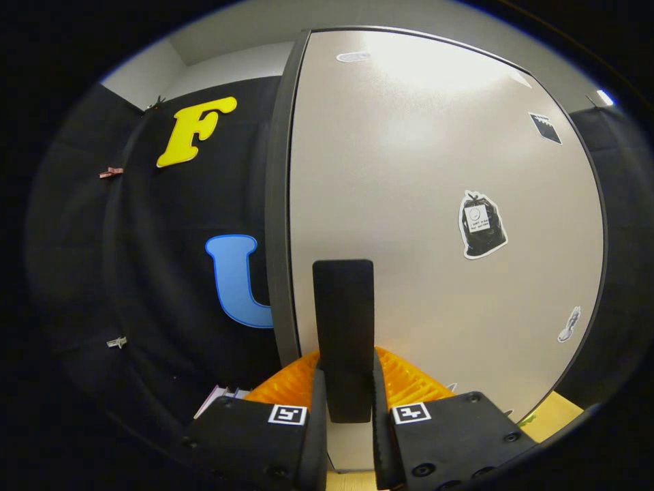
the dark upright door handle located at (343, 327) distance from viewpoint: 10.4cm
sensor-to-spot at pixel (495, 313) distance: 13.4cm
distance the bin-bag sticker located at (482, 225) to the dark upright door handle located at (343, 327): 12.3cm
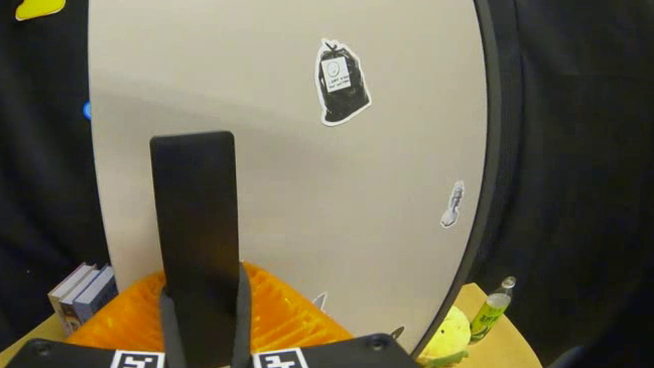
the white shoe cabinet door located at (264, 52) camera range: 13.1cm
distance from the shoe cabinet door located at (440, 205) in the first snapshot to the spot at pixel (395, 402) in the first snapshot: 13.5cm
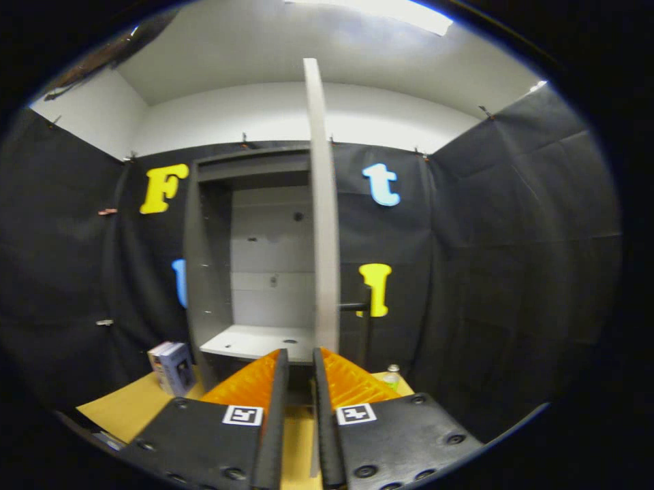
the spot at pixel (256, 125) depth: 108.7cm
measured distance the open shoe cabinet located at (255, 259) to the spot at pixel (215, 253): 16.5cm
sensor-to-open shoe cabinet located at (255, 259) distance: 79.1cm
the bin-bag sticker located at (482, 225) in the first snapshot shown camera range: 13.1cm
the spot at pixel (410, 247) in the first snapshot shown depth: 13.7cm
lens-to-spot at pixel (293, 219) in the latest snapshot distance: 81.8cm
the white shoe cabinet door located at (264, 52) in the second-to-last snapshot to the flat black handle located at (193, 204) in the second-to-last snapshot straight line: 8.1cm
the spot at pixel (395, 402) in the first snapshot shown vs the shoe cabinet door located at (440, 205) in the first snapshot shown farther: the shoe cabinet door located at (440, 205) in the first snapshot shown
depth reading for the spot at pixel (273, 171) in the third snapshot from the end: 14.2cm
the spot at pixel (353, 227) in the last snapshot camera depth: 117.0cm
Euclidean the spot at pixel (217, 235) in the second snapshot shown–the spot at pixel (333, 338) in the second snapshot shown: 5.7cm
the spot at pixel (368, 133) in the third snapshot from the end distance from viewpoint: 13.8cm
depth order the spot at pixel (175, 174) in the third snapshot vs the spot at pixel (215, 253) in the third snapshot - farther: the spot at pixel (175, 174) in the third snapshot
